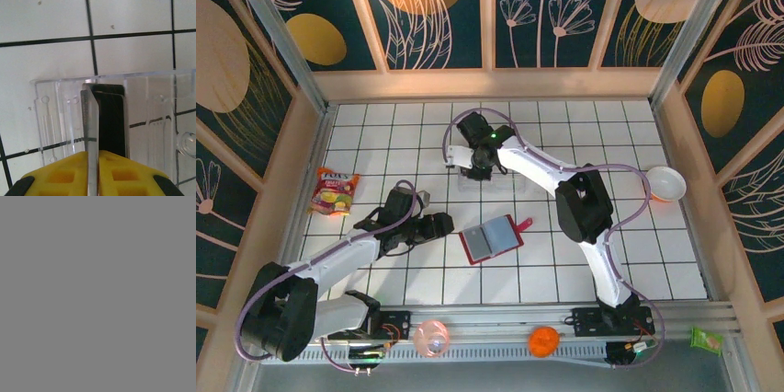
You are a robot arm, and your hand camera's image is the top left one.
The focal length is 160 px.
Operator: Which of the two, the spot at pixel (98, 20) or the spot at pixel (169, 98), is further from the camera?
1. the spot at pixel (169, 98)
2. the spot at pixel (98, 20)
Robot: 1.
Operator: Is the camera closer to the spot at pixel (8, 47) than to the spot at pixel (107, 25)?
1. Yes
2. No
Robot: 1.
Operator: Where along the depth axis is the spot at pixel (13, 129), counting from the camera?
1. 14.2 cm
2. 9.8 cm
Robot: 1.
Operator: How much distance separates the camera from the spot at pixel (30, 55)?
1. 14.0 cm
2. 26.1 cm
Robot: 1.
Operator: I want to know how far the spot at pixel (1, 21) is from the camera.
1. 22.4 cm
2. 12.9 cm
3. 7.4 cm
Robot: 2.
